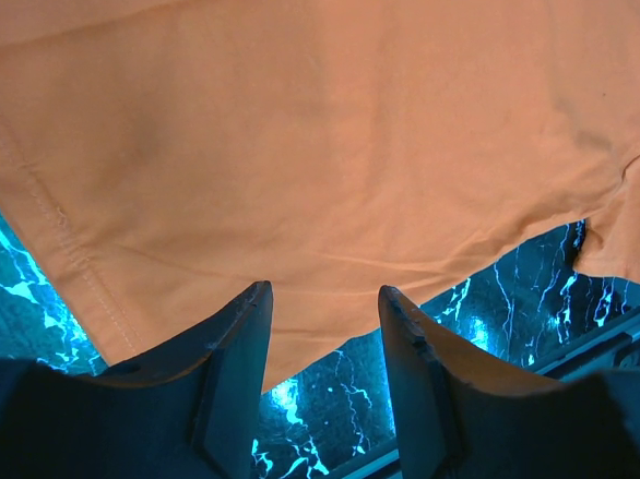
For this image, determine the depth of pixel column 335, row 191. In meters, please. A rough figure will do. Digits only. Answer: 0.25
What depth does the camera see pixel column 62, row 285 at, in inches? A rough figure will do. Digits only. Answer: 8
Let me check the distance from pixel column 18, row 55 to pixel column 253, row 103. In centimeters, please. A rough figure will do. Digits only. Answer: 10
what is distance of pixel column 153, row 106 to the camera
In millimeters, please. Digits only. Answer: 196
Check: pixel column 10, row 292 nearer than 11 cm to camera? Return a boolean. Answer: false
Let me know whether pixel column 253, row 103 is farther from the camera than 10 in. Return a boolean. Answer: false
